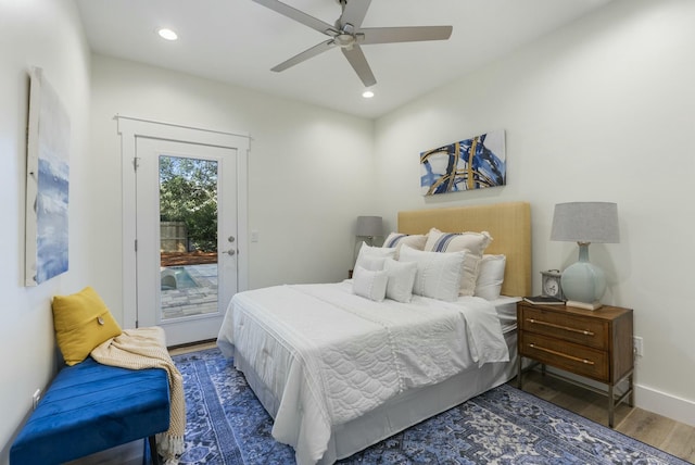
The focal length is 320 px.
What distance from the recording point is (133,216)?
3102mm

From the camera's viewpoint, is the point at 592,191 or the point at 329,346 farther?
the point at 592,191

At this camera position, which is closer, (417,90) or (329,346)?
(329,346)

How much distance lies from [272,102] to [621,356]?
4.01 m

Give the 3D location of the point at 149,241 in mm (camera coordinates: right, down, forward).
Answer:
(-1988, 93, 3189)

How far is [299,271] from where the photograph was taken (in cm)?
406

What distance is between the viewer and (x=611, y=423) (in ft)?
6.32

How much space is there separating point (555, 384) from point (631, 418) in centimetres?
51

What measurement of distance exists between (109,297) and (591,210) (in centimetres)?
402

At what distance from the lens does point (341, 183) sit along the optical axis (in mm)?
4383

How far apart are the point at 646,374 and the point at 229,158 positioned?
406cm

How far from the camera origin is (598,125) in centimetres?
238

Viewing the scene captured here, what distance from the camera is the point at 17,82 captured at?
1.29m

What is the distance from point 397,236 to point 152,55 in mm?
3001

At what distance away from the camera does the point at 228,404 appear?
2.21 meters

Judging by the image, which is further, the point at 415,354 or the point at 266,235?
the point at 266,235

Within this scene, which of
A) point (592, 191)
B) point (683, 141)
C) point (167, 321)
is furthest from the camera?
point (167, 321)

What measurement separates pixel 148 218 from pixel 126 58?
1536mm

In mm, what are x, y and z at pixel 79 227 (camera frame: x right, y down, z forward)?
(-2011, -37, 2389)

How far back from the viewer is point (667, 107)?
2062 millimetres

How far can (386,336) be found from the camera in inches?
71.6

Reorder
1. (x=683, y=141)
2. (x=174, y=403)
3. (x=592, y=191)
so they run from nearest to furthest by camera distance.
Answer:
(x=174, y=403) → (x=683, y=141) → (x=592, y=191)

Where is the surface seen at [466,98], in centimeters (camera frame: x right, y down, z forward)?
(124, -140, 333)
